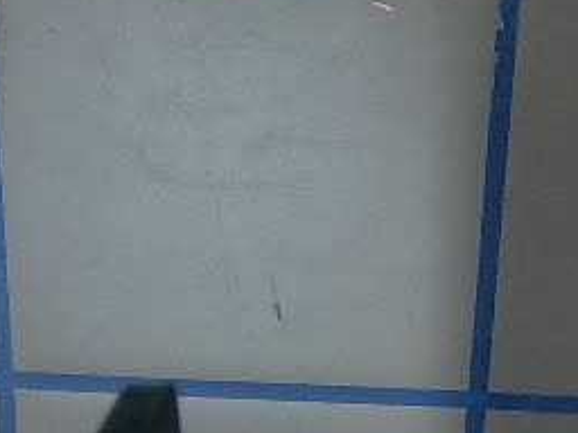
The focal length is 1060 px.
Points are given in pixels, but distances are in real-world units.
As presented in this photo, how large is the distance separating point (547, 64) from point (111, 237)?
0.745 ft

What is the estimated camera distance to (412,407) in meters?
0.55

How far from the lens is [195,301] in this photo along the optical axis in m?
0.54

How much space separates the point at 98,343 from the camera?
0.56m

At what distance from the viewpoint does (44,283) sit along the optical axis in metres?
0.55

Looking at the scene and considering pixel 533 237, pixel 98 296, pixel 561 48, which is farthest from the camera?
pixel 98 296

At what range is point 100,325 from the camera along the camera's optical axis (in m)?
0.55

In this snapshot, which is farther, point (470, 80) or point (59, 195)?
point (59, 195)

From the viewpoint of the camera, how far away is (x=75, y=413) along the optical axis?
0.57m

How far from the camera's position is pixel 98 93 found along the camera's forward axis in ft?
1.67

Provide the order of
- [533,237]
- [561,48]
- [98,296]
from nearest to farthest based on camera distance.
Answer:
[561,48] → [533,237] → [98,296]

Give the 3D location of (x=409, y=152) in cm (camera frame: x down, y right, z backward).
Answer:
(-3.1, 5.7, -50.0)

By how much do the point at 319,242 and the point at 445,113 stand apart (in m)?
0.09

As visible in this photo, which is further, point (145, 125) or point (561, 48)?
point (145, 125)

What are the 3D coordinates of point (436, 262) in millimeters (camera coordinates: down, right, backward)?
(23, 73, -519)

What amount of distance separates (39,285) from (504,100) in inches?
9.73

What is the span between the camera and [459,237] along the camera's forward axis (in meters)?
0.51

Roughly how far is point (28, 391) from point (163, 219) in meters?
0.12

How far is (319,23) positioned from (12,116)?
0.15 metres

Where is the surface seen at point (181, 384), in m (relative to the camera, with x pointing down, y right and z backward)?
(0.085, -0.054, -0.558)

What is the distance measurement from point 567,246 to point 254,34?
0.18 metres

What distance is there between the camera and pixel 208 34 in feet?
1.61
